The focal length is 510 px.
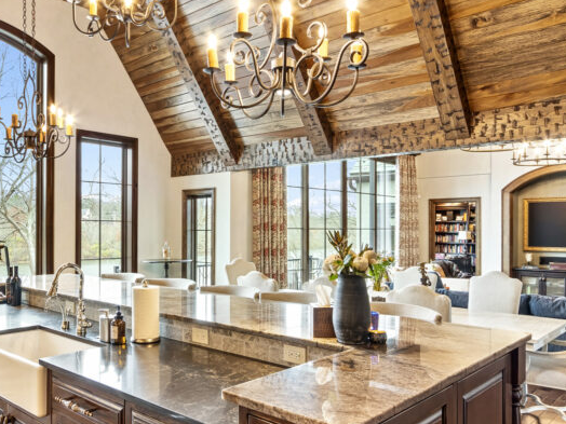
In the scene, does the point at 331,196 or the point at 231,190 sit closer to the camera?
the point at 231,190

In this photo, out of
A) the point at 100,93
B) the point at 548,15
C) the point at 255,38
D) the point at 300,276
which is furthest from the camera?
the point at 300,276

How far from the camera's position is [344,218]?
9774 millimetres

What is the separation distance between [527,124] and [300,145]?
248 cm

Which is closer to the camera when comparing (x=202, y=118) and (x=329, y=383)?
(x=329, y=383)

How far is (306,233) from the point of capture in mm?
8739

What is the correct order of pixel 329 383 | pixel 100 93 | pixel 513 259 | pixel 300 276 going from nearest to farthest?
pixel 329 383, pixel 100 93, pixel 300 276, pixel 513 259

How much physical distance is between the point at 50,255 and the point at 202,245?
7.38ft

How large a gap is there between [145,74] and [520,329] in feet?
17.9

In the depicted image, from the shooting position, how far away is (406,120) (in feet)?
18.0

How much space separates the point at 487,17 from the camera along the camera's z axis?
443 cm

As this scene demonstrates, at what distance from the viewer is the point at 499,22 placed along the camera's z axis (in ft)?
14.5

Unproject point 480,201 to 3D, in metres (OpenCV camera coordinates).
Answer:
(3.77, -0.20, 10.46)

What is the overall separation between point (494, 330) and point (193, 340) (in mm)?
1359

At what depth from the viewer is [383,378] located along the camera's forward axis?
5.23ft

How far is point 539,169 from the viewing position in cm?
983

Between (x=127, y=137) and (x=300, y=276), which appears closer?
(x=127, y=137)

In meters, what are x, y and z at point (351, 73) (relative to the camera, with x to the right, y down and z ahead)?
(0.68, -1.44, 5.48)

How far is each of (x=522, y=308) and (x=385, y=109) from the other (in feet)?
7.73

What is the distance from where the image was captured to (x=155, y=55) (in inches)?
260

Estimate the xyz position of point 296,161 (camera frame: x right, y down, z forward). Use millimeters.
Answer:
(135, -625, 6426)

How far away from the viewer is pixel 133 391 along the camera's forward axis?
174 centimetres

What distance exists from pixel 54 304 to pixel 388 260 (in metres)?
2.31
